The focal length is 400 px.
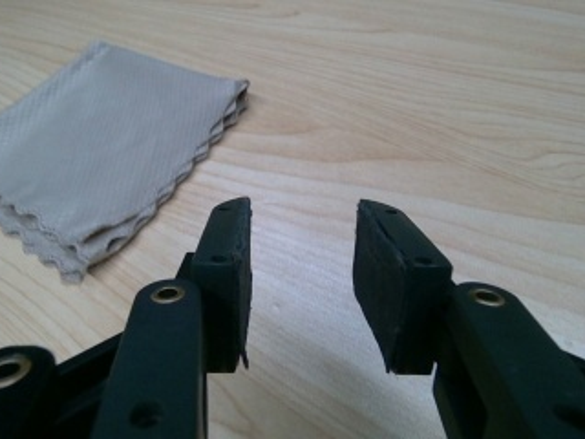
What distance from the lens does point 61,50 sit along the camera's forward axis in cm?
26.8

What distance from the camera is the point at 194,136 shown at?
201 millimetres

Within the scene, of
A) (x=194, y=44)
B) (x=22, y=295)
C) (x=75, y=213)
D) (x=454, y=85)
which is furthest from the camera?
(x=194, y=44)

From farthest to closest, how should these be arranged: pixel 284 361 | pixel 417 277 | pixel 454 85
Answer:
1. pixel 454 85
2. pixel 284 361
3. pixel 417 277

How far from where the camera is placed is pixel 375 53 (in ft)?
0.771

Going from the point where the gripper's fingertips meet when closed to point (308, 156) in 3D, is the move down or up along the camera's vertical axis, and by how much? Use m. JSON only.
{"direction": "up", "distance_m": 0.036}

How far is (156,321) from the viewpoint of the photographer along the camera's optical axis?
64mm

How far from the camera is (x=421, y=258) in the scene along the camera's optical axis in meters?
0.074

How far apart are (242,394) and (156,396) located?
8.4 centimetres

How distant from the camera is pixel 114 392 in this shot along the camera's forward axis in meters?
0.051

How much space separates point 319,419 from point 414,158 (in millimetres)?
118

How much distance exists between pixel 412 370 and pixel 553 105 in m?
0.178

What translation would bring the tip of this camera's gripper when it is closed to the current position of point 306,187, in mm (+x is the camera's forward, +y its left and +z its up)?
(65, -3, 21)

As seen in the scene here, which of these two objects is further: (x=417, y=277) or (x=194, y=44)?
(x=194, y=44)

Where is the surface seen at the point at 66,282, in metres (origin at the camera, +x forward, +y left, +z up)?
(0.157, 0.092, -0.026)

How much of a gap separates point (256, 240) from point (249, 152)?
5.2cm

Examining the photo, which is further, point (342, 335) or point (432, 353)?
point (342, 335)

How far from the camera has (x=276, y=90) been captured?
0.221 meters

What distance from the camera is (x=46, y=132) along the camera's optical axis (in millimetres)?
210

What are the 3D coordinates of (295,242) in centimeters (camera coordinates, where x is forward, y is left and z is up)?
(16.1, -0.1, -0.9)

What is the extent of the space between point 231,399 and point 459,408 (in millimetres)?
82

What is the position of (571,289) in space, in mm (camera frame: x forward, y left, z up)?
(142, -96, -24)

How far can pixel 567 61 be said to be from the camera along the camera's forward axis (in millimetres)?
217

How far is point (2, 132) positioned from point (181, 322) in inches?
8.32

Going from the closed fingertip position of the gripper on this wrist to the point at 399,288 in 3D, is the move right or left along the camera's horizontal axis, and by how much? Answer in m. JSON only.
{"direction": "right", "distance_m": 0.017}

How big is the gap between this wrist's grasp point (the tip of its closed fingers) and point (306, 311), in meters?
0.040

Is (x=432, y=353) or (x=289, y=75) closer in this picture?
(x=432, y=353)
